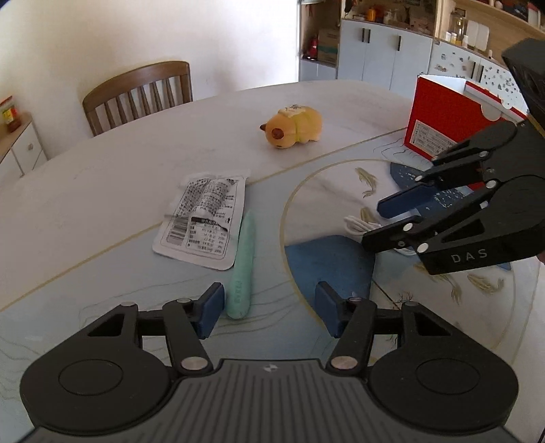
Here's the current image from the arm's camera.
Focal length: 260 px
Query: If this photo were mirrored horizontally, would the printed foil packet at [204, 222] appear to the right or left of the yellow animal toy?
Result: Right
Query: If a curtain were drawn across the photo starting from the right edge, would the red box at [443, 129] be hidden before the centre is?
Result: Yes
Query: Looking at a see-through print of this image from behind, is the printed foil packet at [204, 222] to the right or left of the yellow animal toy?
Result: Right
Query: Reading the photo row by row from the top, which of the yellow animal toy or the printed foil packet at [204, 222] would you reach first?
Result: The yellow animal toy
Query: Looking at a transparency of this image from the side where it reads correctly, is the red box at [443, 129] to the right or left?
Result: Right
